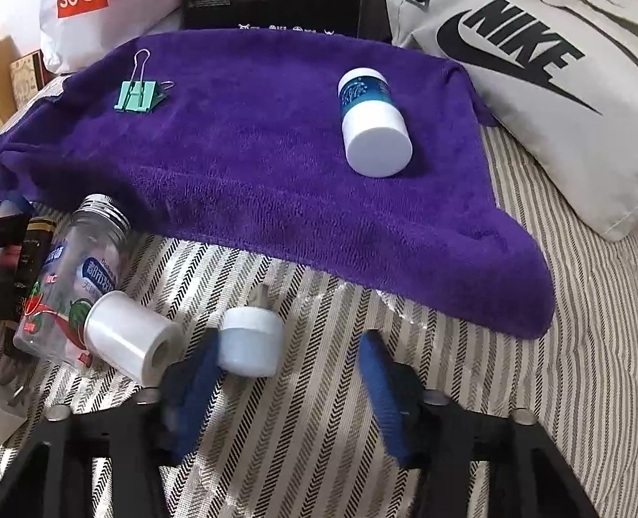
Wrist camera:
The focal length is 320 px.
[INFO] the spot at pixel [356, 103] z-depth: 16.0 centimeters
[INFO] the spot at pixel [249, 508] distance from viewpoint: 8.7 centimeters
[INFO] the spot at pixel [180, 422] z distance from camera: 6.8 centimeters
